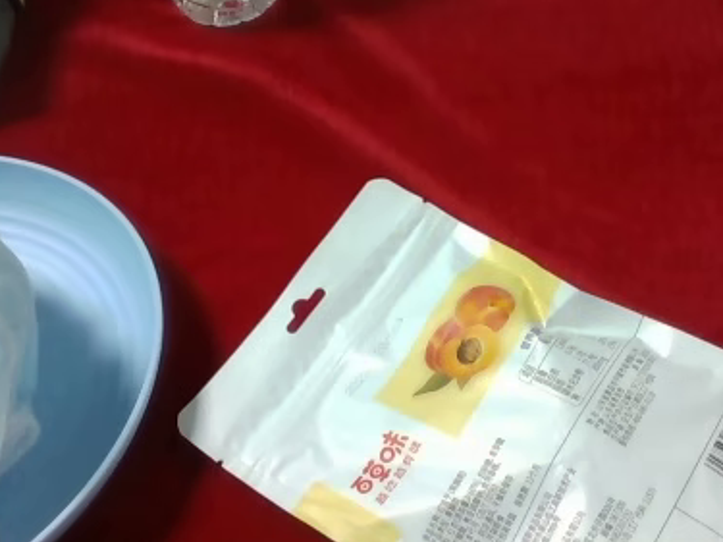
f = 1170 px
viewer distance to the plate at 87,315 ... 444mm
the spot at 141,328 camera range ... 425mm
d(the plate at 87,315, the spot at 226,382) ... 63mm
farther from viewpoint the spot at 446,189 vs the spot at 436,0 ... the spot at 436,0
the spot at 226,382 depth estimate ... 421mm
depth of the spot at 297,332 ... 432mm
range to the spot at 261,377 ... 421mm
distance camera to the spot at 58,402 ... 422mm
